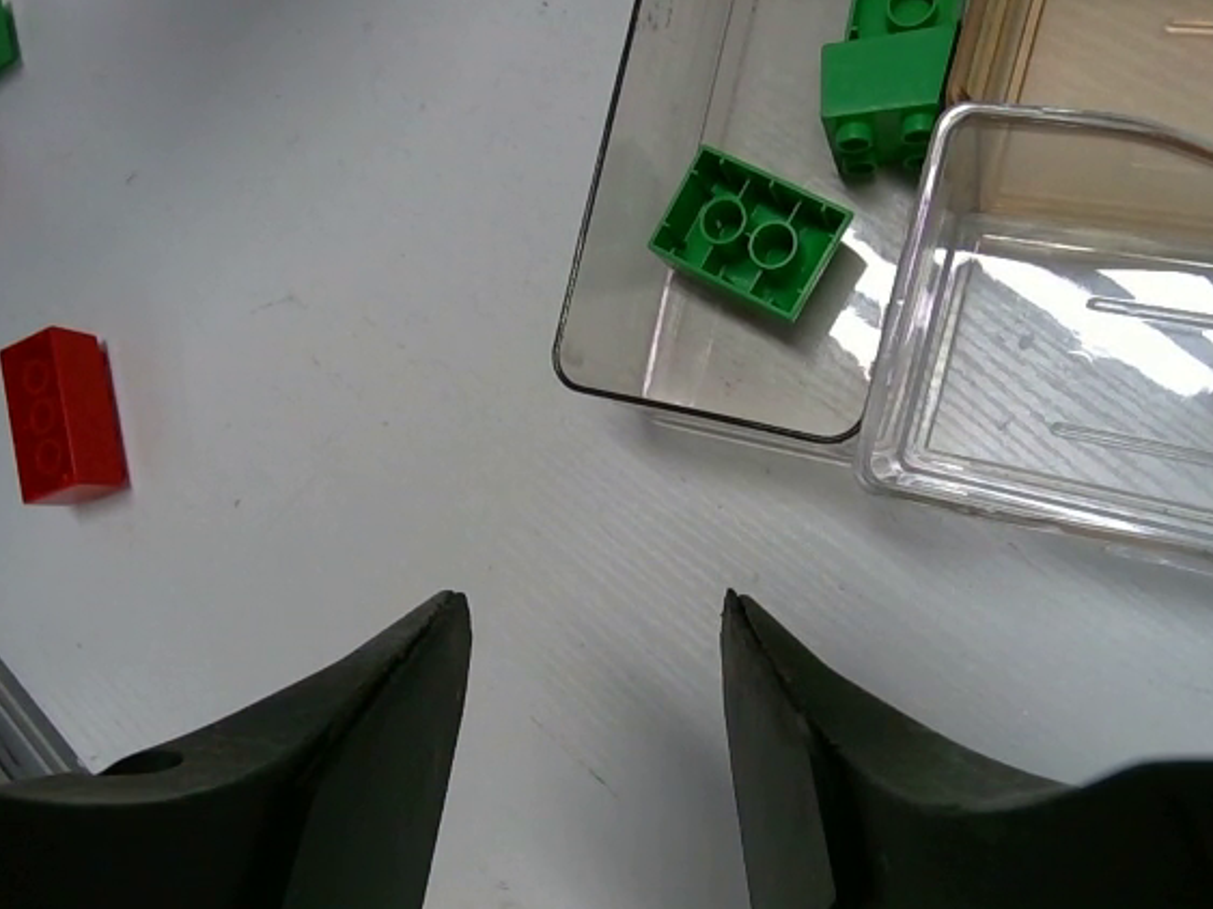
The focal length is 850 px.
Operator: quick one: does the green brick at [884, 78] move right or left to get to the small red studded plastic brick at [57, 378]?
Robot: left
Operator: Does the width of the green lego at [742, 229] fall short of 0.81 inches? Answer yes or no.
Robot: no
Operator: Which direction, right or left, would a robot push the green lego at [742, 229] to get it to the small red studded plastic brick at [57, 378]?
Robot: left
Operator: In comparison to the small red studded plastic brick at [57, 378], how is the green brick at [884, 78] placed relative to the camera: farther or closer?
Robot: closer
Operator: As seen in the frame, should the green lego at [742, 229] be carried up or down to reach the green brick at [884, 78]?
Robot: up
